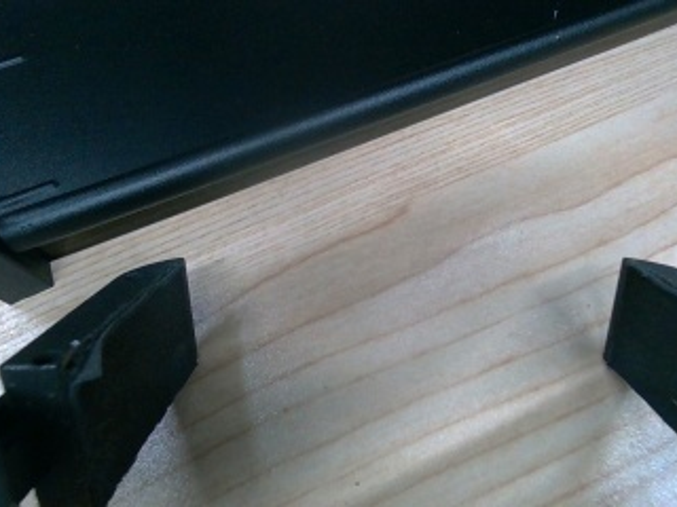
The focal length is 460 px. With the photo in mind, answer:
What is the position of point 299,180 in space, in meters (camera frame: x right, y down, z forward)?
(-0.012, -0.023, 0.148)

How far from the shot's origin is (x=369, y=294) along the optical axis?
0.432 ft

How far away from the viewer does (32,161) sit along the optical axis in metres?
0.136

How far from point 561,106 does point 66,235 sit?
163mm

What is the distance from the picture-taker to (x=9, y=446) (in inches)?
2.27

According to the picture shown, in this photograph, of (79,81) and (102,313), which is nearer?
(102,313)

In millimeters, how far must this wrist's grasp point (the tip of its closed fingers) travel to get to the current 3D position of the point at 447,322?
25

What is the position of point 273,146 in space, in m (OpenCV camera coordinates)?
(-0.019, -0.031, 0.135)

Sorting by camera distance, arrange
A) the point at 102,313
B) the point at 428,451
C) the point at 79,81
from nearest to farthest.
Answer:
the point at 102,313
the point at 428,451
the point at 79,81

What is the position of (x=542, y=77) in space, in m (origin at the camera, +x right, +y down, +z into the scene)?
(0.073, -0.063, 0.161)

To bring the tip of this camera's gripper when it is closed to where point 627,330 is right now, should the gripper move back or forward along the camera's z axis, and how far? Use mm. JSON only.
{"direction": "back", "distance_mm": 23}

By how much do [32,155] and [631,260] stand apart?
0.519 ft

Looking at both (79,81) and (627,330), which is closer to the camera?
(627,330)

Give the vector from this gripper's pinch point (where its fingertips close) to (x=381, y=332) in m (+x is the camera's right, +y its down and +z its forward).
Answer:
(-0.001, 0.014, 0.014)

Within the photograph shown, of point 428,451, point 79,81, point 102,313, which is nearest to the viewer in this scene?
point 102,313

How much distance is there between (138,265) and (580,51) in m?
0.167

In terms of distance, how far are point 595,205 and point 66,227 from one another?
15.6 cm

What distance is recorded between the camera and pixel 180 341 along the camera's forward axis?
94 millimetres

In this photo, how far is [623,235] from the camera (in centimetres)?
13.6

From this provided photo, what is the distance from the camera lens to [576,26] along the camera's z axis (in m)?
0.149

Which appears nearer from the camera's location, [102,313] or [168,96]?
[102,313]

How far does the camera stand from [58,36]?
0.514ft

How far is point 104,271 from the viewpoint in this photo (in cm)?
13.8

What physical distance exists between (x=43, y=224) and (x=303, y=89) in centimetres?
8.3

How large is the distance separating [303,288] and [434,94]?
2.84 inches

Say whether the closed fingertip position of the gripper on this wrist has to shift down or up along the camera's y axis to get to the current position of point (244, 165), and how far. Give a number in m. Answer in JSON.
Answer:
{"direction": "up", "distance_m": 0.033}

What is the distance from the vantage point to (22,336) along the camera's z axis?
0.132 metres
